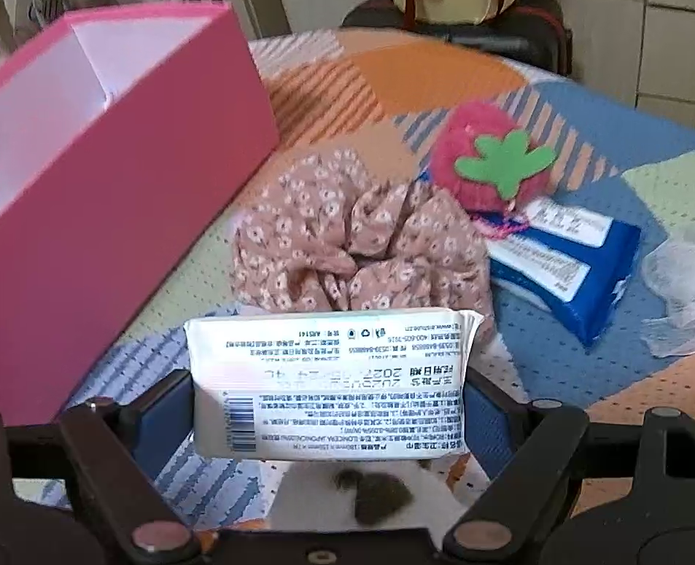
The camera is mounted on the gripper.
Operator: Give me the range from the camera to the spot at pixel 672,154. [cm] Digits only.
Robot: 31.4
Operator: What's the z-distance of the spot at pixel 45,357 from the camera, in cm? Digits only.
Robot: 25.3
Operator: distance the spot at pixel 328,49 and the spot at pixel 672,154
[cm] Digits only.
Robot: 31.7
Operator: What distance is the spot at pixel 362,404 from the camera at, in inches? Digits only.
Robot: 5.2
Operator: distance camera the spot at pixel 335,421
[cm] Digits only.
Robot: 13.2
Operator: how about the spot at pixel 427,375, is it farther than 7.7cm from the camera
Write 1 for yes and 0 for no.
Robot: 1
